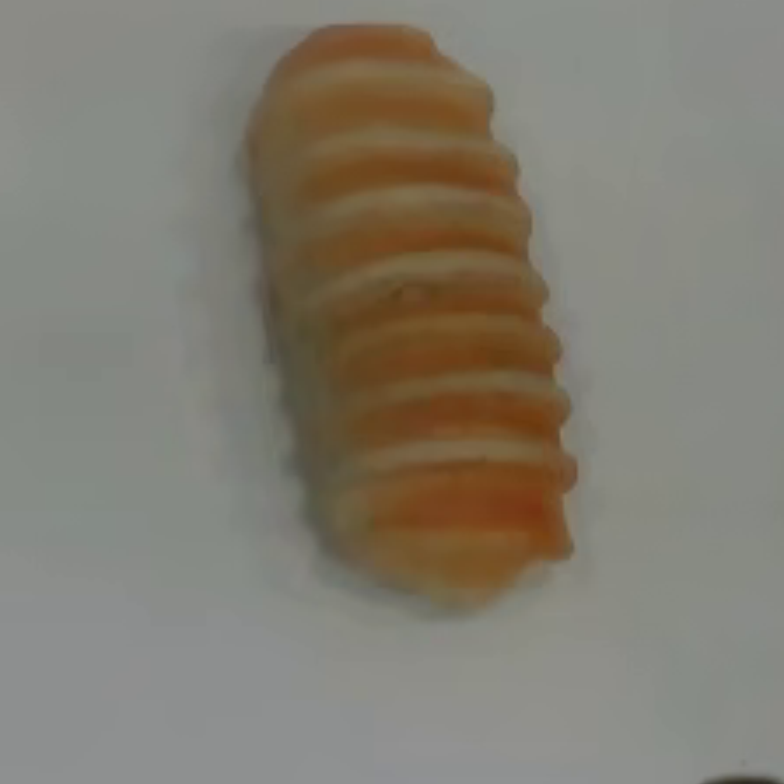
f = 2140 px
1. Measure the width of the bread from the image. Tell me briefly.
It measures about 6.4 cm.
